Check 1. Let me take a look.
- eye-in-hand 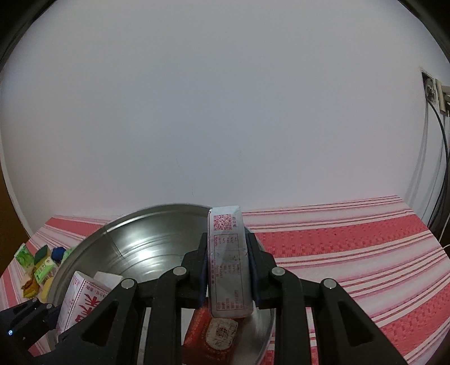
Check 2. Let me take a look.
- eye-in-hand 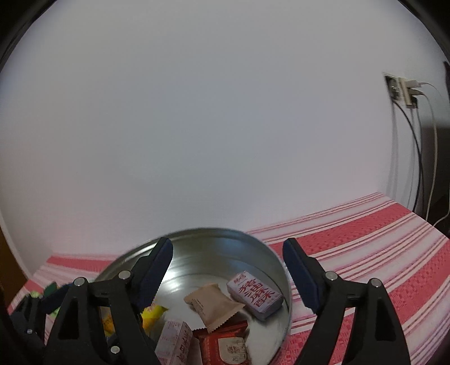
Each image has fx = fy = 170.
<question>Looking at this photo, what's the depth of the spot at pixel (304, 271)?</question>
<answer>3.1 inches</answer>
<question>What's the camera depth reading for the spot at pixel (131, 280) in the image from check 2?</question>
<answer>2.6 inches</answer>
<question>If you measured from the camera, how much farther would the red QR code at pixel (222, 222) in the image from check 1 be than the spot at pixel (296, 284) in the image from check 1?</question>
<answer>1.8 inches</answer>
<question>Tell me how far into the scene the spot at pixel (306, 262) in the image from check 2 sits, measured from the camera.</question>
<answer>3.2 inches</answer>
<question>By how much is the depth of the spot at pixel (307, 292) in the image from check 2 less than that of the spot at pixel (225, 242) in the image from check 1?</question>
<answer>1.0 inches</answer>
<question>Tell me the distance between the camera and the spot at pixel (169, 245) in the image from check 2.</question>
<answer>4.0 inches</answer>
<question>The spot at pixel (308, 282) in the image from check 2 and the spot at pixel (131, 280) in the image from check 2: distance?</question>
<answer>3.5 inches</answer>
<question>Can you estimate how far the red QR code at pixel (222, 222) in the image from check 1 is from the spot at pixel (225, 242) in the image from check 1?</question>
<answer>0.6 inches</answer>
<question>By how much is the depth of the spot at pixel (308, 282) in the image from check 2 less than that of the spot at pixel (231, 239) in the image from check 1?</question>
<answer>1.0 inches</answer>
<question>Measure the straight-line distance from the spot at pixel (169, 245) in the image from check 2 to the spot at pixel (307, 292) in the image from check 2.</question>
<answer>3.4 inches</answer>
